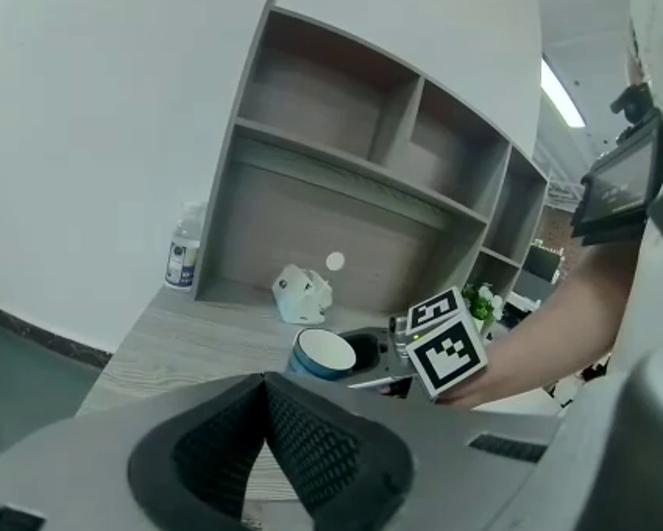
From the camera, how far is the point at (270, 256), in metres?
0.563 meters

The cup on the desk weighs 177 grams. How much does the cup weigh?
The cup weighs 177 grams.

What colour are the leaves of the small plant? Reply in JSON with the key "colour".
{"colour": "green"}

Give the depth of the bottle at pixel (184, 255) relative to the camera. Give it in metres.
0.379 meters

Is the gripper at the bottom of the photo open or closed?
The gripper is closed, with its fingertips touching.

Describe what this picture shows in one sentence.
A wooden desk with an empty shelf unit stands against a white wall, with a bottle, a cup and a small plant nearby, while a person's arm reaches in from the right holding a device with black and white square markers.

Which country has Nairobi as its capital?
Nairobi is the capital of Kenya.

